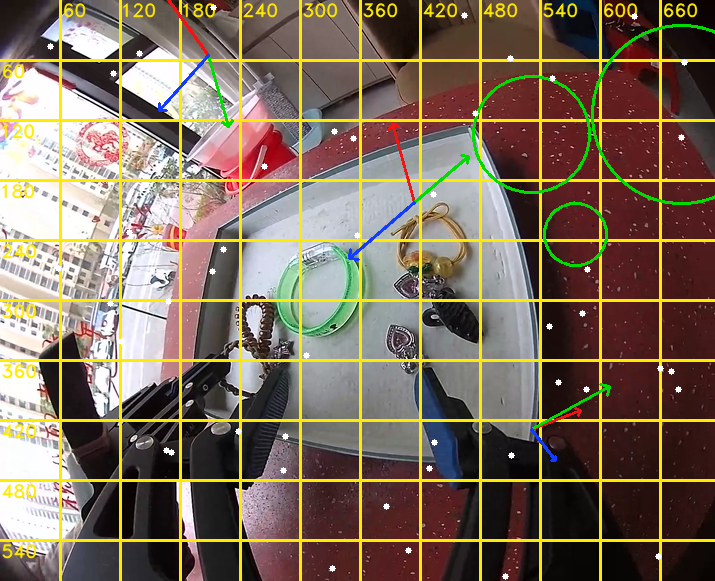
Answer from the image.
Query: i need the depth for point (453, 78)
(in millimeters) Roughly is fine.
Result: 372
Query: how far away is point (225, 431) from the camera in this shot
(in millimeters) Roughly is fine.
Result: 74
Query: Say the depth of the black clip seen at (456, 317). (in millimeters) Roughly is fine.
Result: 145
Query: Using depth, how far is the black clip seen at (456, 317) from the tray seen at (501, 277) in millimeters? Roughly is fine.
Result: 43
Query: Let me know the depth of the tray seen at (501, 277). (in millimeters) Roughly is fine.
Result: 152
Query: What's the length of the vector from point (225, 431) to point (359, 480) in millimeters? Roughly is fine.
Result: 132
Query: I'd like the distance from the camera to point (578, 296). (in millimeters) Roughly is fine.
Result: 123
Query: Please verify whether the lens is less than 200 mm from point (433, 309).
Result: yes
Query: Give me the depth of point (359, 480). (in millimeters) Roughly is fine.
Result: 165
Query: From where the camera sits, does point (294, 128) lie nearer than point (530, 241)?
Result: no
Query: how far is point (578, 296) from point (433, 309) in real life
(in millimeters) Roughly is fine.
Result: 96
